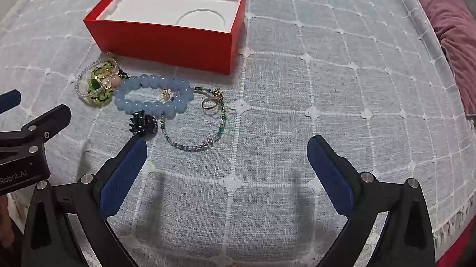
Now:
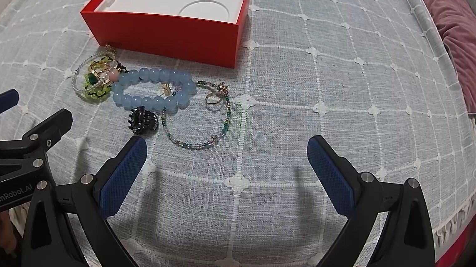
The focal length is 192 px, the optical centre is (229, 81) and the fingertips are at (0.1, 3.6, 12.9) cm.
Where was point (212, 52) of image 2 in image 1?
[208, 60]
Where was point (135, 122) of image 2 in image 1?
[135, 125]
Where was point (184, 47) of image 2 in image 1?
[182, 54]
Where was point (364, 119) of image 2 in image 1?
[356, 123]
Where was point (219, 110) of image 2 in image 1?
[214, 114]
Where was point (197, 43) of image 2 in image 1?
[194, 51]
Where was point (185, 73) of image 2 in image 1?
[182, 80]
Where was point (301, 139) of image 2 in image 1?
[293, 142]
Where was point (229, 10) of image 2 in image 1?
[225, 18]
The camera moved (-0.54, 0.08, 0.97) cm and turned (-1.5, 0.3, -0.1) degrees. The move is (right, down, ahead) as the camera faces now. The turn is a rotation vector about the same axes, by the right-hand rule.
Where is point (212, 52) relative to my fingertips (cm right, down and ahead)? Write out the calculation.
In image 1: (208, 60)
Lens distortion: small
With the camera's turn undone = (208, 60) rotated by (1.5, -0.3, 0.1) degrees = (207, 55)
Disparity in x = 207 - 212 = -5 px, too small to triangulate
Depth ≈ 17.7 cm
Right of the camera = (x - centre x) · depth / focal length = (212 - 229) · 17.7 / 192 = -1.6 cm
Down from the camera = (y - centre y) · depth / focal length = (52 - 81) · 17.7 / 192 = -2.7 cm
From the fingertips = (right, down, depth) - fingertips = (-1.6, -2.7, 17.7) - (0.1, 3.6, 12.9) = (-1.7, -6.3, 4.8) cm
Would the fingertips close on that exact spot? no
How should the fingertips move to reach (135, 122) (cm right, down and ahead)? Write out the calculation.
In image 1: (135, 125)
Lens distortion: too large to triangulate
Depth ≈ 14.1 cm
Right of the camera ≈ -7.7 cm
Down from the camera ≈ 3.4 cm
From the fingertips = (right, down, depth) - fingertips = (-7.7, 3.4, 14.1) - (0.1, 3.6, 12.9) = (-7.8, -0.2, 1.2) cm
Would the fingertips close on that exact spot? no
